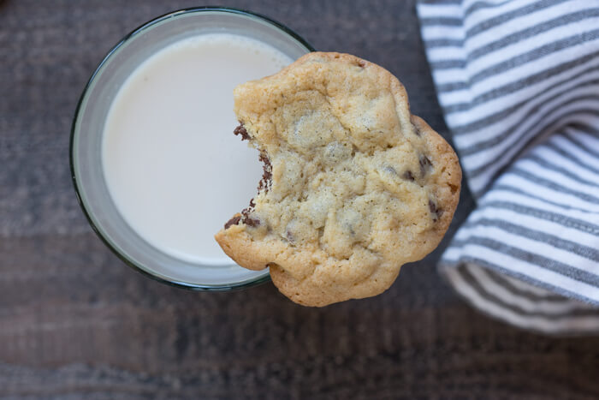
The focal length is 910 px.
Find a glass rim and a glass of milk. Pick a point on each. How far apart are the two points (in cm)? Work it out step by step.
Glass rim: at (81, 104), depth ≈ 27.1 cm
Glass of milk: at (175, 141), depth ≈ 27.7 cm
Difference in the image plane ≈ 2.9 cm
Depth difference = 27.7 - 27.1 = 0.6 cm
Straight-line distance = sqrt(difference in the image plane^2 + depth difference^2) = sqrt(2.9^2 + 0.6^2) = 3.0 cm
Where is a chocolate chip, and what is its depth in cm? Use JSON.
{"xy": [265, 173], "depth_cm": 24.6}
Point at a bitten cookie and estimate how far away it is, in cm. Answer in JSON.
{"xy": [338, 181], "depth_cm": 24.5}
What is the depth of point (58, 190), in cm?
30.4
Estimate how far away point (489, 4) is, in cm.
29.2
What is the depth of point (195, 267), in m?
0.285
